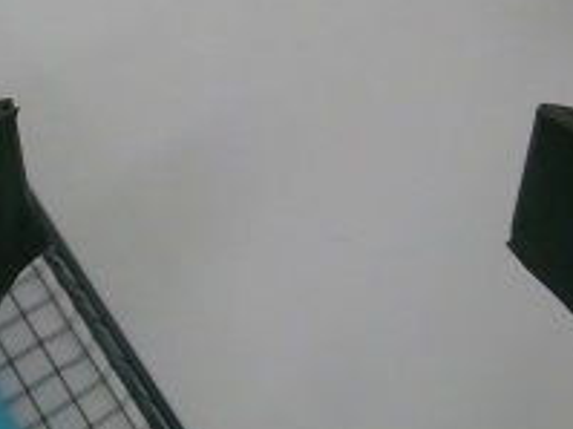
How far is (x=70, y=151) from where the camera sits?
0.911 ft

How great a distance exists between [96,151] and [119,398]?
0.11m

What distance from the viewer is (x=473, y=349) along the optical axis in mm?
278

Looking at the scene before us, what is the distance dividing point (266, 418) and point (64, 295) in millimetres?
95

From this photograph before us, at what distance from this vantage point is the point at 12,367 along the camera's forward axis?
0.766 ft

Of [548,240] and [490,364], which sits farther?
[490,364]

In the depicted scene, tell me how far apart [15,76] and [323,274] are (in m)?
0.17

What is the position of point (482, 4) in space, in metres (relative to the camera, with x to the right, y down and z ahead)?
(0.115, -0.125, 0.376)

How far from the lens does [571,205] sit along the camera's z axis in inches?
3.67

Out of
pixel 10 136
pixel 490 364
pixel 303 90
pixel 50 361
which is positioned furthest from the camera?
pixel 303 90

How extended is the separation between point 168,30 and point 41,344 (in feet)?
0.56

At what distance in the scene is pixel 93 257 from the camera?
259 mm

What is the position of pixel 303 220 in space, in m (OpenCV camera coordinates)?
(0.007, 0.002, 0.288)

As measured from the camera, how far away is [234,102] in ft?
1.01

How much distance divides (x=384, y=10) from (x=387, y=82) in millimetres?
52

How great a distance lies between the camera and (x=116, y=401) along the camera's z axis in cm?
23.7

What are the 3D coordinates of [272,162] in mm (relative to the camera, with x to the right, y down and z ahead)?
(-8, -25, 297)

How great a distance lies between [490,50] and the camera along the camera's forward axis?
360mm

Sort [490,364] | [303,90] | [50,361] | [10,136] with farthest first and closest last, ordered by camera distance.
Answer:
1. [303,90]
2. [490,364]
3. [50,361]
4. [10,136]

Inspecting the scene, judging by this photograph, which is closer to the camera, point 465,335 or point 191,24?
point 465,335

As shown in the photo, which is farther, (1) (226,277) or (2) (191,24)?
(2) (191,24)

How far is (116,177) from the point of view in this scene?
0.28 m

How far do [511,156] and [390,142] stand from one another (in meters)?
0.07
